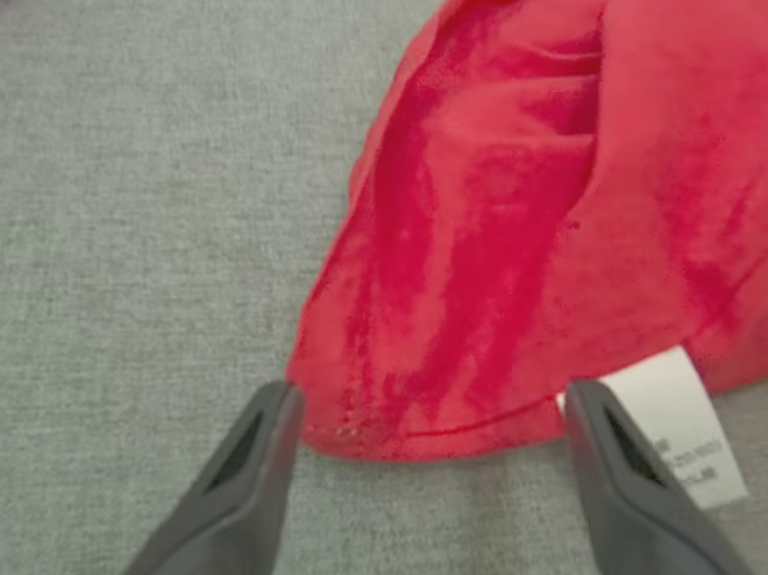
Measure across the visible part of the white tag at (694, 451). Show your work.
Actual size ≈ 2.9 cm
Edge pixels: (638, 362), (727, 503)
Size in the image = √((727 − 638)² + (503 − 362)²) = 167 px
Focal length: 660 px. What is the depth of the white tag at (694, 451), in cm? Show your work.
Depth = focal length × actual size ÷ size in the image = 660 × 2.9 ÷ 167 = 11.5 cm
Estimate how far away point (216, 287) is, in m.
0.14
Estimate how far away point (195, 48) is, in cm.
18.2
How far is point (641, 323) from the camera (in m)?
0.13
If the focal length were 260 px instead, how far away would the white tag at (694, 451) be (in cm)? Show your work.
Depth = focal length × actual size ÷ size in the image = 260 × 2.9 ÷ 167 = 4.5 cm
